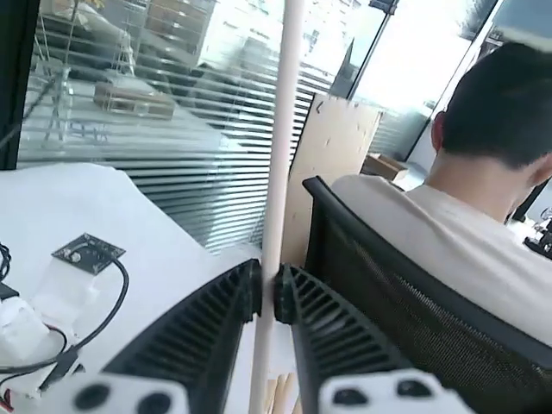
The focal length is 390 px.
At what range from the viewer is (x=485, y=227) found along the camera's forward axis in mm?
539

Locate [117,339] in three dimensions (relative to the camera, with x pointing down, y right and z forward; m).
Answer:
(0.138, -0.174, 0.408)

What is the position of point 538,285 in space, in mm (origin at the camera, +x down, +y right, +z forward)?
(98, 317, 486)

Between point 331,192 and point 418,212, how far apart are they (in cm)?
12.8

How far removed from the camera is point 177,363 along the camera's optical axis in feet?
0.282

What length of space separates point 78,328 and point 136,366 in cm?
37.5

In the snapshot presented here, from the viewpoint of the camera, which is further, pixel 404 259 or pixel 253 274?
pixel 404 259

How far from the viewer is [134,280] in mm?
492

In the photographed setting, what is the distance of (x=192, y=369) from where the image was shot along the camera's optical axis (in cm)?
8.5

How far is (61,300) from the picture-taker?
27.8cm

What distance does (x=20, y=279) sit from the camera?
1.386 ft

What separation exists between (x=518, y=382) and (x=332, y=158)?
2.877ft

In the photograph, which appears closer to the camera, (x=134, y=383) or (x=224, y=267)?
(x=134, y=383)

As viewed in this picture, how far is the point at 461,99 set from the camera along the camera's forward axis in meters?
0.578

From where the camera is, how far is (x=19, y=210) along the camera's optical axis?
0.520m

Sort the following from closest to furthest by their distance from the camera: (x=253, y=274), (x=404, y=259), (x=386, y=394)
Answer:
(x=386, y=394), (x=253, y=274), (x=404, y=259)

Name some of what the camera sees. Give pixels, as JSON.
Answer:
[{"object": "wooden chopstick", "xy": [285, 129]}]

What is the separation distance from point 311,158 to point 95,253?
36.50 inches
